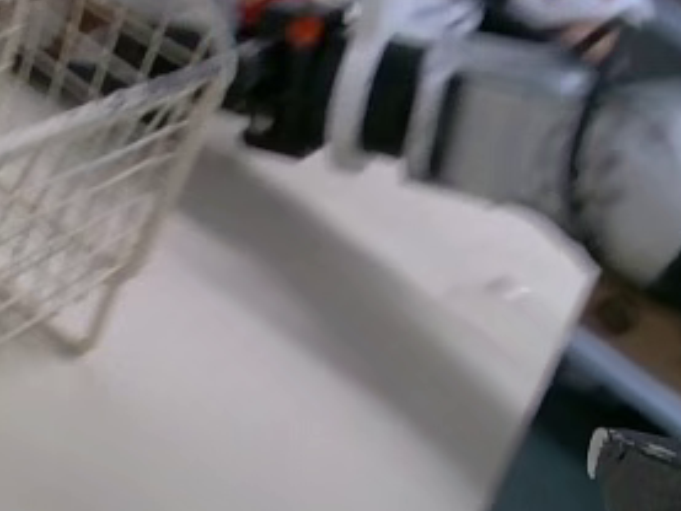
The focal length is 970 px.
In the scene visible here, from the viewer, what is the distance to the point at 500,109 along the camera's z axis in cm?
39.3

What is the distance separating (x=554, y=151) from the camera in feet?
1.259

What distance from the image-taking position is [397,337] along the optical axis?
0.425 meters

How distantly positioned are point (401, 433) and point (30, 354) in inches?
5.70

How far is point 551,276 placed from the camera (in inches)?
21.55

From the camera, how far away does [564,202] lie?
15.17 inches

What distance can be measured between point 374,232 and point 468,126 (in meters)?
0.103

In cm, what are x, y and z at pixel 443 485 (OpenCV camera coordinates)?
(3.8, 8.4, 36.0)

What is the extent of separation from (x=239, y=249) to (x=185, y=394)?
0.336ft

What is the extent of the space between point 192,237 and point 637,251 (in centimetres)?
17.0

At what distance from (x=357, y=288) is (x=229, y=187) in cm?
7.6

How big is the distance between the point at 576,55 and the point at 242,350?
0.558 feet

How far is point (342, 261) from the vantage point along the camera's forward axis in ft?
1.484

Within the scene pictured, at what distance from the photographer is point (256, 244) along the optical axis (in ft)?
1.401

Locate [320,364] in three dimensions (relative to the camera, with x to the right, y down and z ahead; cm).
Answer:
(-0.8, 4.2, 38.1)

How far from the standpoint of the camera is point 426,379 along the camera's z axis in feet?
1.345

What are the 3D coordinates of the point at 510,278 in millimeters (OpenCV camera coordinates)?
(85, 13, 522)

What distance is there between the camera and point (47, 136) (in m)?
0.186
